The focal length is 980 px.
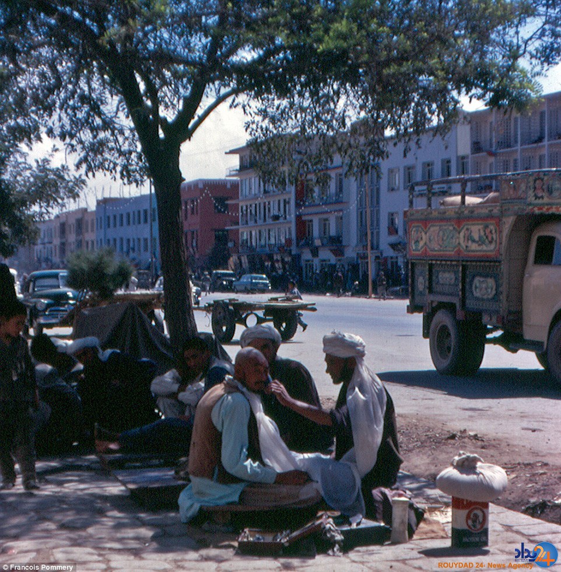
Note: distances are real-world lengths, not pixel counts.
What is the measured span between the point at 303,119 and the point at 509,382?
5107mm

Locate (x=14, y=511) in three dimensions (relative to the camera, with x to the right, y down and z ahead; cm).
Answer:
(-168, 142, 622)

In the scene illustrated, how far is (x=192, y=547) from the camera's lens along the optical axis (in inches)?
212

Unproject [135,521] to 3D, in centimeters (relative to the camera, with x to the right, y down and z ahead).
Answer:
(-89, 144, 604)

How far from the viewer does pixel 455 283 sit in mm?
15180

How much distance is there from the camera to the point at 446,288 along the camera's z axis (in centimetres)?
1549

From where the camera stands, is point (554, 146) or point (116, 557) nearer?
point (116, 557)

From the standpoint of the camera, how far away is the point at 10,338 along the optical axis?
701cm

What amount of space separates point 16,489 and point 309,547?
2.65 metres

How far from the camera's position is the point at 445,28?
405 inches

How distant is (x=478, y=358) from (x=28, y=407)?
944 cm

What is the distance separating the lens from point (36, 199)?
28.0 metres

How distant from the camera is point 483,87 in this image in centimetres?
1002

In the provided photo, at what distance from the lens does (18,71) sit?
10469 mm

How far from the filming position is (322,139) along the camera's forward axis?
1205 cm

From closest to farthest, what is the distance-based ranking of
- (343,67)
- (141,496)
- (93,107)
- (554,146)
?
(141,496), (343,67), (93,107), (554,146)

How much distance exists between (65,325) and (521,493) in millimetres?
18602

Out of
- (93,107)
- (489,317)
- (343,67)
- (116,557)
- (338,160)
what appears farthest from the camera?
(338,160)

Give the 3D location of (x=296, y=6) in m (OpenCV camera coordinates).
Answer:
(0.16, -2.75, 9.71)

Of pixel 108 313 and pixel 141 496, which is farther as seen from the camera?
pixel 108 313

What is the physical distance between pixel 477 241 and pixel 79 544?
999 centimetres

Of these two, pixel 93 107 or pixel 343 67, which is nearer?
pixel 343 67

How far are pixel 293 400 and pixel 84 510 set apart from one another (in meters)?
1.58
